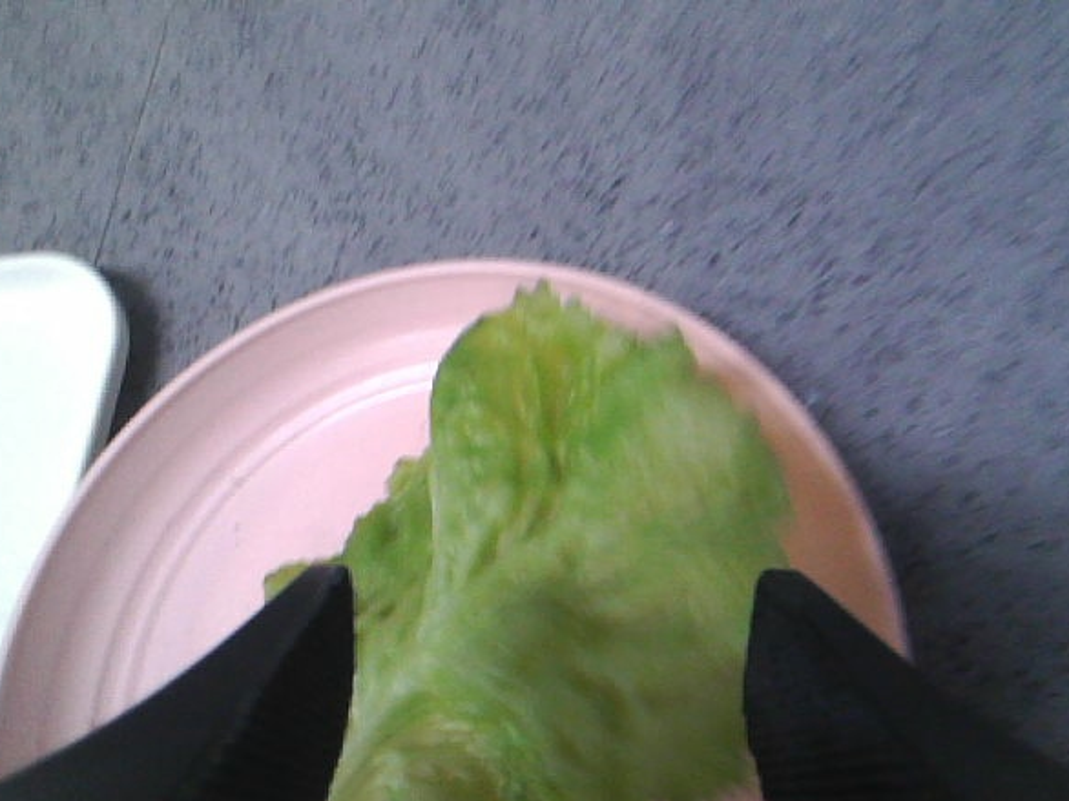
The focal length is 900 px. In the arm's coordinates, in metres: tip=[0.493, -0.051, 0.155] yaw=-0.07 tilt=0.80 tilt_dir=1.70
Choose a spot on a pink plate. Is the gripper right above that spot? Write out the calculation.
Pink plate: at (294, 418)
Going straight down, the gripper lands at: (605, 684)
Offset right in the image ≈ -0.086 m
Offset up in the image ≈ 0.072 m
Image right, in the arm's axes = (cos(yaw), sin(yaw)) = (cos(-0.07), sin(-0.07)) = (0.998, -0.070)
Image up, in the arm's axes = (-sin(yaw), cos(yaw)) = (0.070, 0.998)
Move = offset right × image right + offset up × image up = -0.086 × (0.998, -0.070) + 0.072 × (0.070, 0.998) = (-0.081, 0.078) m
Target = tip + move = (0.493, -0.051) + (-0.081, 0.078) = (0.412, 0.027) m
Distance to move = √((-0.081)² + 0.078²) = 0.112 m
Lined up (within 0.02 m)? 0.112 ≥ 0.02, so no
